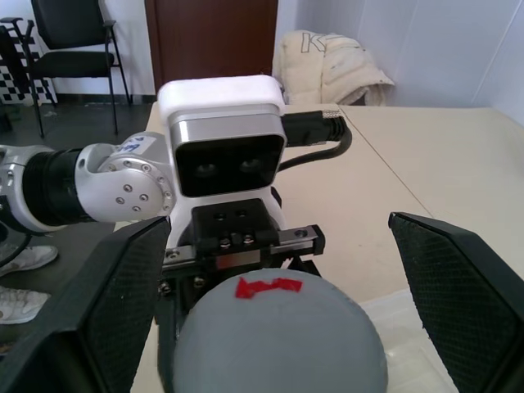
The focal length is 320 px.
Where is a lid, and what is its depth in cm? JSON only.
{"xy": [278, 340], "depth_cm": 7.2}
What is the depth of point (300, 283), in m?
0.090
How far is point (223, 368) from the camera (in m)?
0.068
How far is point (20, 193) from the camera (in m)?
0.214
